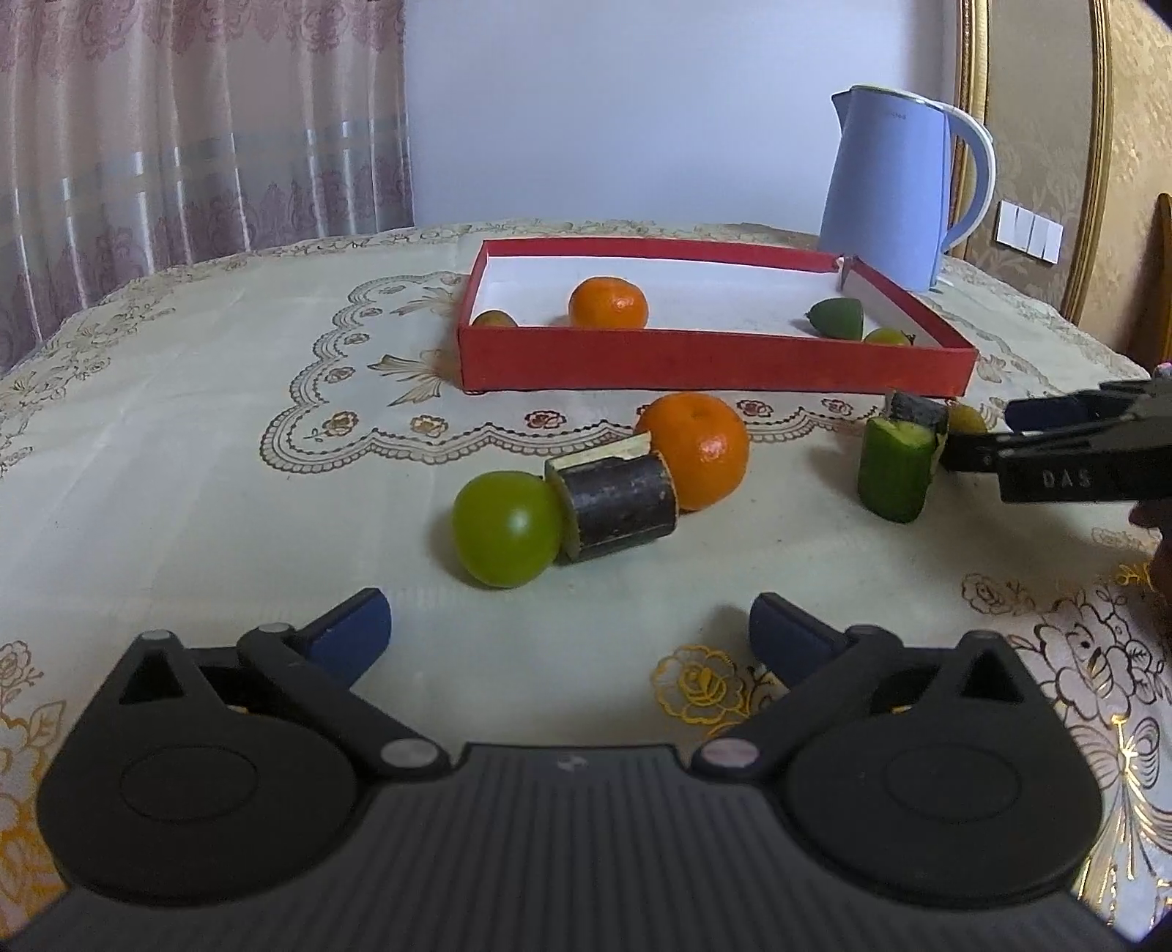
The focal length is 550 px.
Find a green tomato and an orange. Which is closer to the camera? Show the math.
Green tomato: pixel (506, 517), depth ~ 14.8 cm
Orange: pixel (697, 434), depth ~ 17.9 cm
Compare the depths: 14.8 < 17.9
Closer: green tomato
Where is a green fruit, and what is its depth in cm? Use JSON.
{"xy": [836, 318], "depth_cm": 32.0}
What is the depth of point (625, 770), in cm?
5.7
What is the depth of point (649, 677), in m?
0.135
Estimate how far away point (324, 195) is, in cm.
99.4
